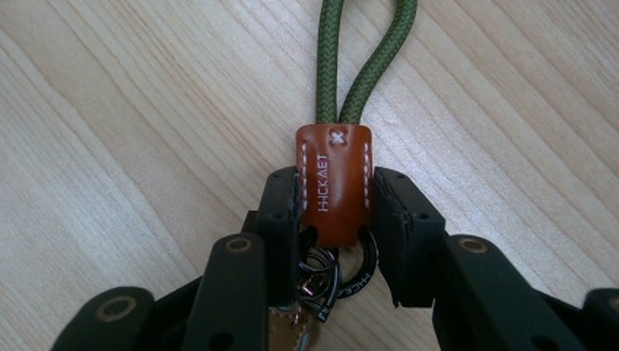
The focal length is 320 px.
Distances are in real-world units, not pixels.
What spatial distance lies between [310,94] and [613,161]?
110 mm

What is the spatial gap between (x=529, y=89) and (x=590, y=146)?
29 millimetres

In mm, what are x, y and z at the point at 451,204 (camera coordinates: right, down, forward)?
(50, 10, 112)

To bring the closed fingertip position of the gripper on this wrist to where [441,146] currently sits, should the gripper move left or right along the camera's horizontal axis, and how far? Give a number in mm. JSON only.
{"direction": "right", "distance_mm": 38}

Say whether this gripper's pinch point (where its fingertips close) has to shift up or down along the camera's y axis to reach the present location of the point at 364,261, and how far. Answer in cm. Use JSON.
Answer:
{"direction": "down", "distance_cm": 2.2}

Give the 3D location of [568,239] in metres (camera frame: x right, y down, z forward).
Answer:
(0.091, 0.022, 0.110)

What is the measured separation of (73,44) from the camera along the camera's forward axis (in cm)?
11.7

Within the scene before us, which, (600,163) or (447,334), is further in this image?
(600,163)

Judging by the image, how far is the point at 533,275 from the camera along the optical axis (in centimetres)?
11.0

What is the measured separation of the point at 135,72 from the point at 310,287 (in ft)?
0.32

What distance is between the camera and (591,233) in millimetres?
110

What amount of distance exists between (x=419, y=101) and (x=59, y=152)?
0.13 meters

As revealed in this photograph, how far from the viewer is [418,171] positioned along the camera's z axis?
112 millimetres

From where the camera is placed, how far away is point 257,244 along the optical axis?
0.07 metres

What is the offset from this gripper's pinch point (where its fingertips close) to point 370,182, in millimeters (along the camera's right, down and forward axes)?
(8, -5, -24)

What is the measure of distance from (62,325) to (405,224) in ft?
0.41

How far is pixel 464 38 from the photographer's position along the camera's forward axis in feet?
0.38

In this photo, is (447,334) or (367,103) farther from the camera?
(367,103)

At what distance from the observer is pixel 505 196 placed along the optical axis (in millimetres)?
111

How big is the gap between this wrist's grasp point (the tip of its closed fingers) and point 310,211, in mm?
27

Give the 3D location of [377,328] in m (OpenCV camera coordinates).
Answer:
(0.024, 0.053, 0.110)

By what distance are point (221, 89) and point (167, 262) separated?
2.55 inches

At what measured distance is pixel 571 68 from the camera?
11.4 centimetres

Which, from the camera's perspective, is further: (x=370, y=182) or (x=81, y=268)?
(x=81, y=268)

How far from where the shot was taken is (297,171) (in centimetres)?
8.9
